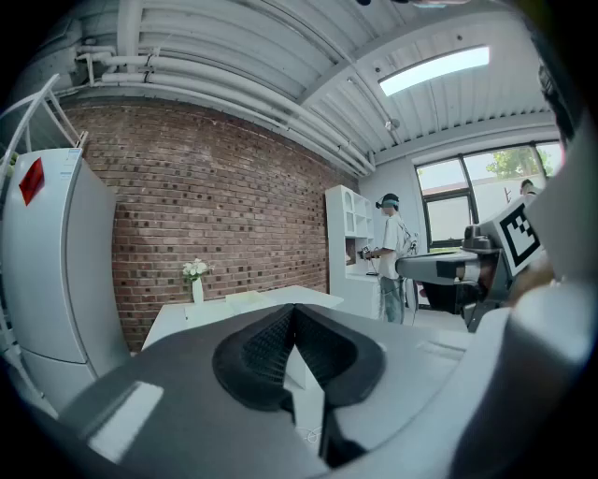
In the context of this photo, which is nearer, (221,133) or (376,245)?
(221,133)

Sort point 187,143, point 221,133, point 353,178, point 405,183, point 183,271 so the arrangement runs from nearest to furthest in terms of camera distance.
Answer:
1. point 183,271
2. point 187,143
3. point 221,133
4. point 405,183
5. point 353,178

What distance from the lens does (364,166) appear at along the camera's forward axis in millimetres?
2317

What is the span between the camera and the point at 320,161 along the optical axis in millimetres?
1983

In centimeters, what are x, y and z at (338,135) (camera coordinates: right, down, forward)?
(55.1, -131.2, 154.2)

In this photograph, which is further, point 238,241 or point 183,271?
point 238,241

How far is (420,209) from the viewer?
1903 millimetres

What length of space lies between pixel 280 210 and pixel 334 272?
3.334 feet

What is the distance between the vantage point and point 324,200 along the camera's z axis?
194.5 centimetres

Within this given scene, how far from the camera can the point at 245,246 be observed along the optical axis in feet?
3.878

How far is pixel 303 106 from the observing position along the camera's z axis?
1.232 m

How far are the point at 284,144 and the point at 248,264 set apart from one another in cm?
146.2

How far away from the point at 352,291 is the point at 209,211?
5.436 feet

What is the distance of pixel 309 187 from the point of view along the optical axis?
176.6cm

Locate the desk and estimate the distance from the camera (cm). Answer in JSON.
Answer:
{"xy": [178, 323], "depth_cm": 56.5}

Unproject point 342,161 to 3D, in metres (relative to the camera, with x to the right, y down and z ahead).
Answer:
(0.774, -1.259, 2.117)

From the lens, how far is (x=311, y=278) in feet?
5.431

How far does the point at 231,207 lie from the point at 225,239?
0.283m
